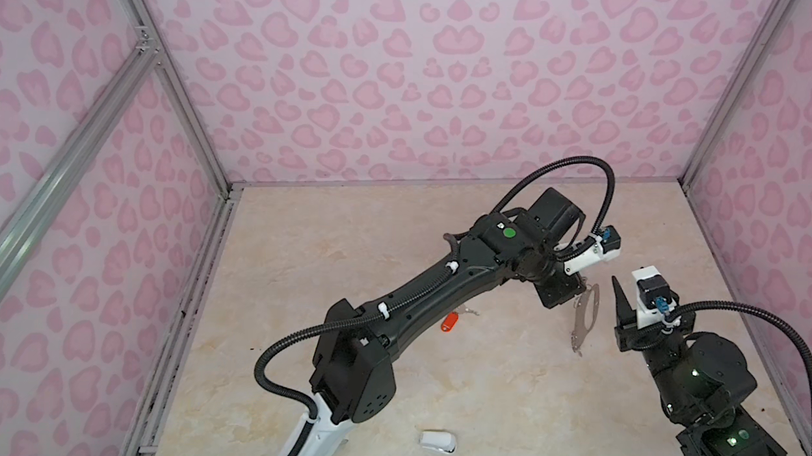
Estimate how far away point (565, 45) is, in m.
0.98
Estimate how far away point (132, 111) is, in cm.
93.0
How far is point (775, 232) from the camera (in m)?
0.97
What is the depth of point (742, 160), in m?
1.06
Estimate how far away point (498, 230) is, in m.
0.62
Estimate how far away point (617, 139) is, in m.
1.17
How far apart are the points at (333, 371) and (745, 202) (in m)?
0.97
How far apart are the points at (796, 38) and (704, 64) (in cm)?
15.6
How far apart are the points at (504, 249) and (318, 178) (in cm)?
77.2
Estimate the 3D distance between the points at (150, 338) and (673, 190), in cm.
124.0
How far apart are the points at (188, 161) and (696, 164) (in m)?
1.21
